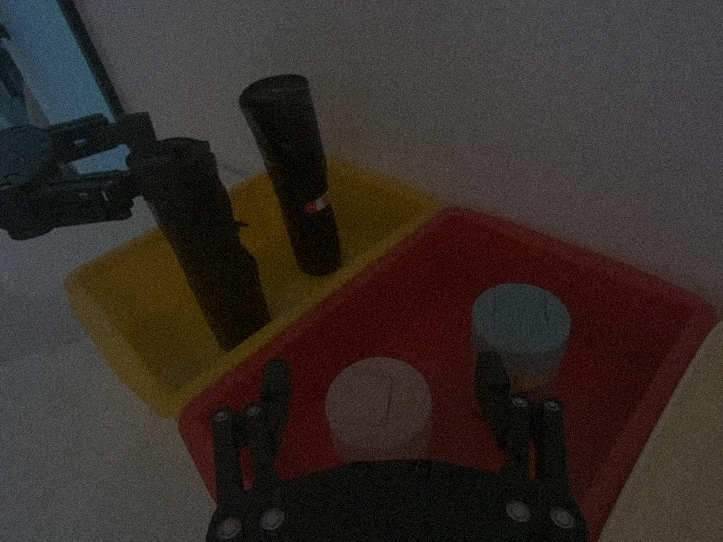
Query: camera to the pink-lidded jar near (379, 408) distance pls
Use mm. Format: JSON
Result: {"answer_mm": 199}
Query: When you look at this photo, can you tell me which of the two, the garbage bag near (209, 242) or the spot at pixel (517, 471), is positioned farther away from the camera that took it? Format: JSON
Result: {"answer": "garbage bag near (209, 242)"}
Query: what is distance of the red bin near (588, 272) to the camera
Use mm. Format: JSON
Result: {"answer_mm": 274}
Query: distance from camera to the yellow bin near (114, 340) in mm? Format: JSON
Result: {"answer_mm": 271}
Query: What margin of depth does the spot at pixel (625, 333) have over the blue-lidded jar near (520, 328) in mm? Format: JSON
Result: {"answer_mm": 53}
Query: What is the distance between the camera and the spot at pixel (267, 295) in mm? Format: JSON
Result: {"answer_mm": 386}
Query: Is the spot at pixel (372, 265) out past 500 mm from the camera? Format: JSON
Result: {"answer": false}
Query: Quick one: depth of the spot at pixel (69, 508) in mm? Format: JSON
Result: {"answer_mm": 270}
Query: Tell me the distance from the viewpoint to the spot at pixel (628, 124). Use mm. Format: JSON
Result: {"answer_mm": 241}
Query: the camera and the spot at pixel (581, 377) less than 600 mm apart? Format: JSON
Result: {"answer": true}
